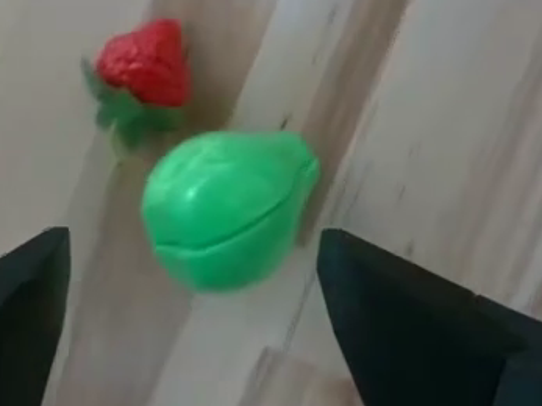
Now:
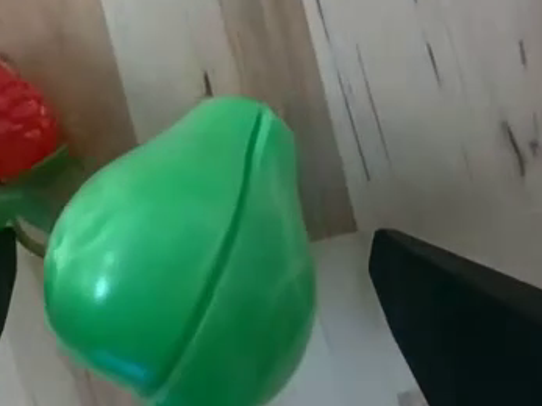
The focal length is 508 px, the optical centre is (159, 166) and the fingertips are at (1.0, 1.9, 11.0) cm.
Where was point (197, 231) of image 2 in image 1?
[258, 195]
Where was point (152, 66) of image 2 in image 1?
[264, 91]
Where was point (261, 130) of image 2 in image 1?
[310, 166]
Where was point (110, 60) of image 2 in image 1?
[245, 72]
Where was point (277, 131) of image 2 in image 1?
[315, 173]
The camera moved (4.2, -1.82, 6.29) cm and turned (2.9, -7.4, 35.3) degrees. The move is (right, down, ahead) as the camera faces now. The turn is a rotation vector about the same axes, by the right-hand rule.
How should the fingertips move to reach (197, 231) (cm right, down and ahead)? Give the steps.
Same point in image 1: (258, 195)
Lens distortion: small
Corrected for the turn = (258, 195) rotated by (-2.9, 7.4, -35.3) degrees = (331, 136)
Shift in x = 331 - 197 = 134 px
Pixels from centre = 331 - 159 = 172 px
Depth = (focal length · move right - pixels from centre · move ahead) / shift = (508 · 4.2 - 172 · 6.29) / 134 = (2133.6 - 1081.88) / 134 = 1051.72 / 134 = 7.8 cm
Right of the camera = (x - centre x) · depth / focal length = (197 - 159) · 7.8 / 508 = 0.6 cm
Down from the camera = (y - centre y) · depth / focal length = (231 - 166) · 7.8 / 508 = 1.0 cm
From the fingertips = (right, down, depth) - fingertips = (0.6, 1.0, 7.8) - (1.0, 1.9, 11.0) = (-0.4, -0.9, -3.2) cm
Is that point where the fingertips would close? no
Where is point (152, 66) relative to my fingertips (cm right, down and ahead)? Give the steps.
Same point in image 1: (264, 91)
Lens distortion: small
Corrected for the turn = (264, 91) rotated by (-2.9, 7.4, -35.3) degrees = (272, 46)
Shift in x = 272 - 152 = 120 px
Pixels from centre = 272 - 159 = 113 px
Depth = (focal length · move right - pixels from centre · move ahead) / shift = (508 · 4.2 - 113 · 6.29) / 120 = (2133.6 - 710.77) / 120 = 1422.83 / 120 = 11.9 cm
Right of the camera = (x - centre x) · depth / focal length = (152 - 159) · 11.9 / 508 = -0.2 cm
Down from the camera = (y - centre y) · depth / focal length = (66 - 166) · 11.9 / 508 = -2.3 cm
From the fingertips = (right, down, depth) - fingertips = (-0.2, -2.3, 11.9) - (1.0, 1.9, 11.0) = (-1.2, -4.2, 0.9) cm
Is that point where the fingertips would close? no
